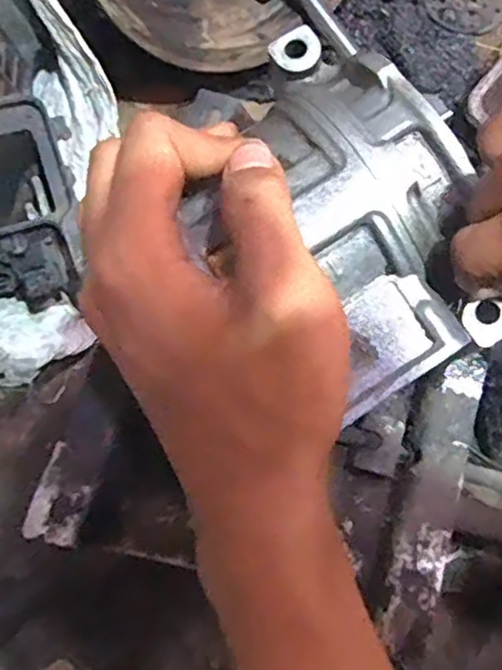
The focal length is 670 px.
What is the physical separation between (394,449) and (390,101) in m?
0.155

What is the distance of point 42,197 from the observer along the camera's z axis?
606mm

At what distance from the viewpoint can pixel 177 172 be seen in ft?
0.680

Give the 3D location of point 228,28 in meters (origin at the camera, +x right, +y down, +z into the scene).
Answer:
(-0.024, -0.354, 0.735)

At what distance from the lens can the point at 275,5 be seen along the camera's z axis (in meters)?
0.744

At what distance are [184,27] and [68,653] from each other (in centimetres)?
64.4

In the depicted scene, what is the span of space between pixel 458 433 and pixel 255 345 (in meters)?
0.152

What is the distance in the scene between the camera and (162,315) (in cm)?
19.7

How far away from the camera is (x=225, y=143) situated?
0.722 ft

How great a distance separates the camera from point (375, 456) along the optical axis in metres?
0.304

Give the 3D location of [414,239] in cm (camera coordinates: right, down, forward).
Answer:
(5.8, -3.4, 22.5)

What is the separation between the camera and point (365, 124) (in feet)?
0.746

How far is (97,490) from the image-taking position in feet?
1.048

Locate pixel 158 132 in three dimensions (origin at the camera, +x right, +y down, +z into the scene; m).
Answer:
(-0.028, -0.063, 0.203)

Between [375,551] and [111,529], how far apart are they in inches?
4.67

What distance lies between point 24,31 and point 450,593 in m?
0.695

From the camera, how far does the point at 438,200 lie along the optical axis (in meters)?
0.229
